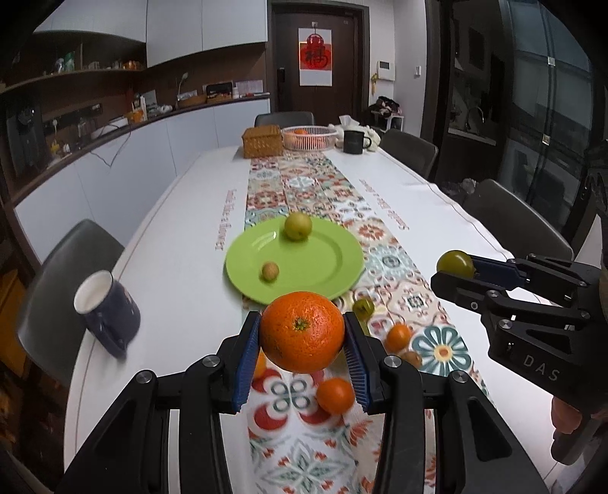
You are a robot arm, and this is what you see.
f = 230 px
[request] How much distance separates the camera from pixel (476,380)?
[reply] 0.206 metres
[request] How far off is the blue mug at (108,304) from whoever took this picture?
[reply] 0.219 metres
[request] Say the depth of the big orange at (302,331).
[reply] 0.092 metres
[request] Could you tell me how far apart pixel (291,105) and pixel (124,182) really are?
[reply] 1.743 metres
[request] For pixel (275,157) and the green plate at (334,266), whose distance to the camera is larger?
[reply] Pixel (275,157)
[request] Let me know the depth of the flowery runner at (304,190).
[reply] 0.603 metres
[request] distance from camera to pixel (124,182)?
[reply] 0.989 metres
[request] How far do you reckon pixel (476,380) is from the big orange at (302,331)?
[reply] 0.281 metres
